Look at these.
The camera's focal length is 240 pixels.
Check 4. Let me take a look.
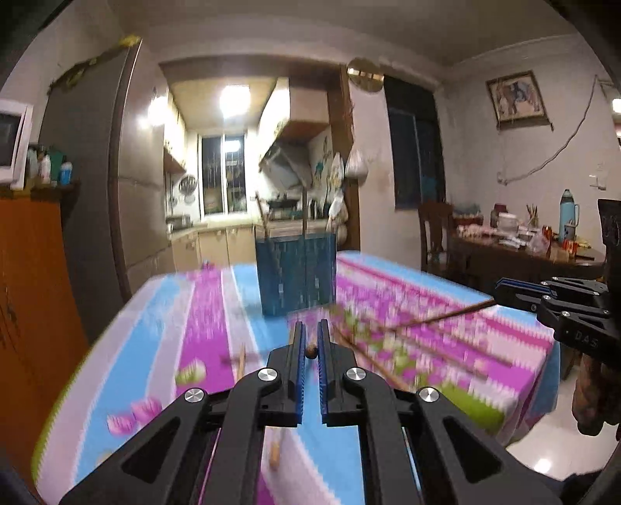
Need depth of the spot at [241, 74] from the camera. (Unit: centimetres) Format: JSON {"answer_cm": 138.8}
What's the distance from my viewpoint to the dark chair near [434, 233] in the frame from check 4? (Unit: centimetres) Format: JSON {"answer_cm": 197.0}
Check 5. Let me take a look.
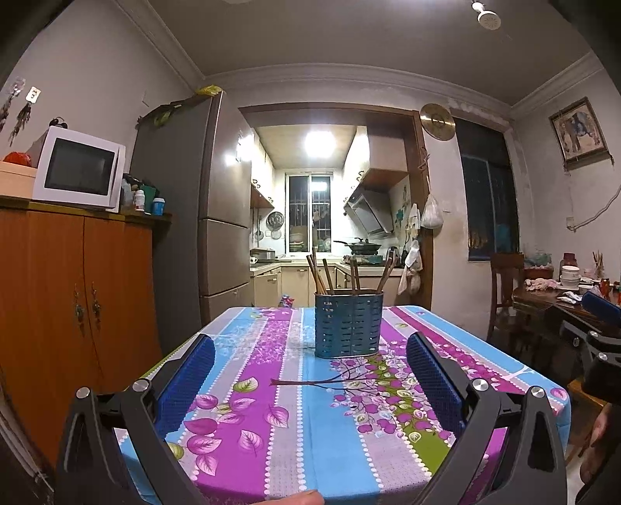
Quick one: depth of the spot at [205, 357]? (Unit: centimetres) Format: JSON {"answer_cm": 10.0}
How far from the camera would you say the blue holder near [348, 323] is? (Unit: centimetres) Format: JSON {"answer_cm": 48.1}
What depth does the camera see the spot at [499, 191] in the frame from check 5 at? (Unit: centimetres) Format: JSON {"answer_cm": 169.0}
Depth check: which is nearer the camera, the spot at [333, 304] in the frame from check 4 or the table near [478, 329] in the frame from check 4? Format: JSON {"answer": "table near [478, 329] in the frame from check 4"}
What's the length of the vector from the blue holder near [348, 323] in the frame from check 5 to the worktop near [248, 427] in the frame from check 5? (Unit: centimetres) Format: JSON {"answer_cm": 29.1}
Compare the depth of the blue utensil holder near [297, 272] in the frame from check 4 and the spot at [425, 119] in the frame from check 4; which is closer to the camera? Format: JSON {"answer": "blue utensil holder near [297, 272] in the frame from check 4"}
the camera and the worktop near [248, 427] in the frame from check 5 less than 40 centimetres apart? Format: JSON {"answer": true}
